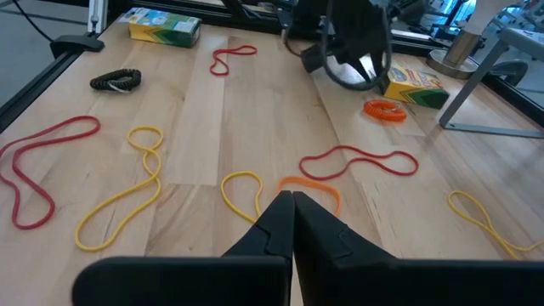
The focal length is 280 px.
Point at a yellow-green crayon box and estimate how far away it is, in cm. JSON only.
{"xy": [410, 86], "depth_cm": 42.1}
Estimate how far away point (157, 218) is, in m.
0.212
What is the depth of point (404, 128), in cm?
37.6
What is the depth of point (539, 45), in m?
0.279
